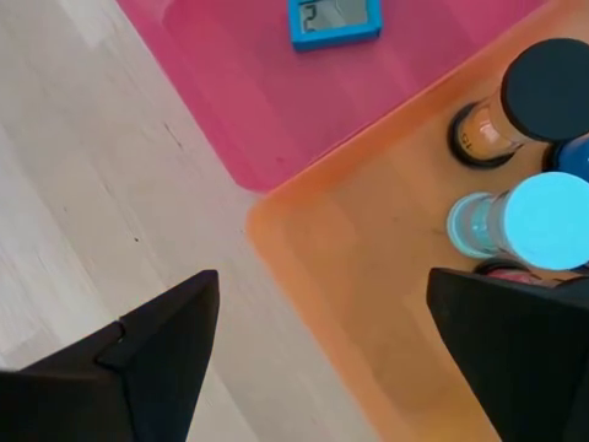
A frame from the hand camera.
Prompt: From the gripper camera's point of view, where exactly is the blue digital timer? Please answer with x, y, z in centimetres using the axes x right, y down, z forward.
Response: (2.7, -13.7, 27.6)

